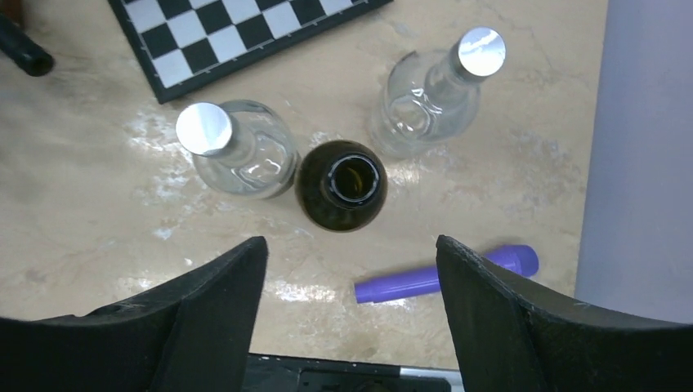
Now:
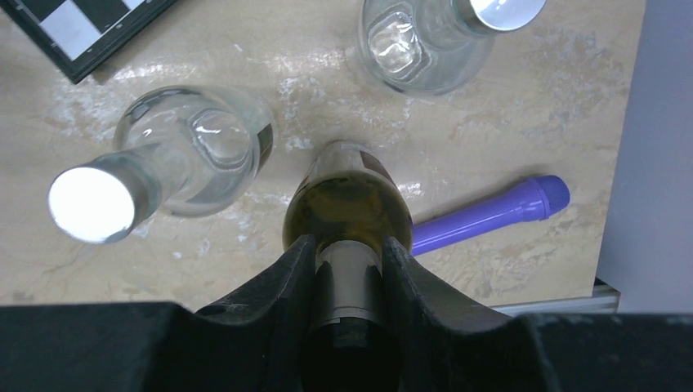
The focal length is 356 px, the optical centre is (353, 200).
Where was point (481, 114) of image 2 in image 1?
[468, 186]
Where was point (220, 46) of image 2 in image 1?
[274, 100]
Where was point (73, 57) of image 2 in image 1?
[166, 86]
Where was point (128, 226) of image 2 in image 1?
[221, 149]
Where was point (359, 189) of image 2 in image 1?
moved
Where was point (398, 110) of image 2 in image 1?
[402, 171]
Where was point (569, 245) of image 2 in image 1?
hidden
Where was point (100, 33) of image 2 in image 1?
[192, 74]
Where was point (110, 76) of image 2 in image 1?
[185, 105]
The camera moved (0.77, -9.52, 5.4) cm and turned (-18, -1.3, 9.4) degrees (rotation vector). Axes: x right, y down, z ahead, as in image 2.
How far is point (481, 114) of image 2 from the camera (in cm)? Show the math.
In image 1: (468, 186)
Lens distortion: small
Without the rotation = (468, 186) rotated by (18, 1.3, -9.4) degrees = (472, 47)
Disparity in y = 47 − 114 = -67 px
Pixels from centre = 47 − 200 = -153 px
Depth = (focal length × move down − pixels from centre × move ahead) ÷ disparity = (356 × (-9.52) − (-153) × 5.4) ÷ (-67) = (-3389.12 − (-826.2)) ÷ (-67) = -2562.92 ÷ (-67) = 38.3 cm
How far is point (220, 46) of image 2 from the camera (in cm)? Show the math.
In image 1: (274, 100)
Lens distortion: small
Without the rotation = (274, 100) rotated by (18, 1.3, -9.4) degrees = (244, -19)
Disparity in y = -19 − 46 = -65 px
Pixels from centre = -19 − 200 = -219 px
Depth = (focal length × move down − pixels from centre × move ahead) ÷ disparity = (356 × (-9.52) − (-219) × 5.4) ÷ (-65) = (-3389.12 − (-1182.6)) ÷ (-65) = -2206.52 ÷ (-65) = 33.9 cm
